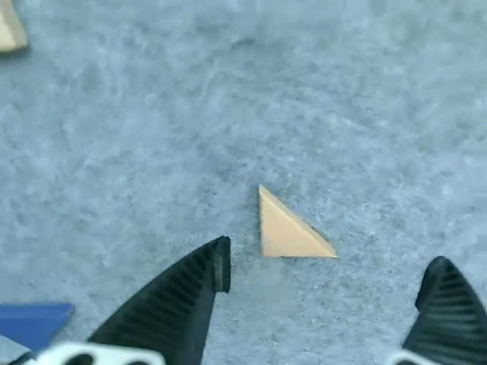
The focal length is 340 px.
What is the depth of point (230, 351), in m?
0.203
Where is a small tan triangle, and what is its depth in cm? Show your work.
Location: (288, 229)
Edges: (268, 256), (300, 218)
Apparent size = sqrt((300 - 268)^2 + (256 - 218)^2) = 50 px
Physical size: about 2.5 cm
Distance = focal length * physical size / apparent size = 340 * 2.5 / 50 = 17.0 cm
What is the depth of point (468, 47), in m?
0.127
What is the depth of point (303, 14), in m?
0.125
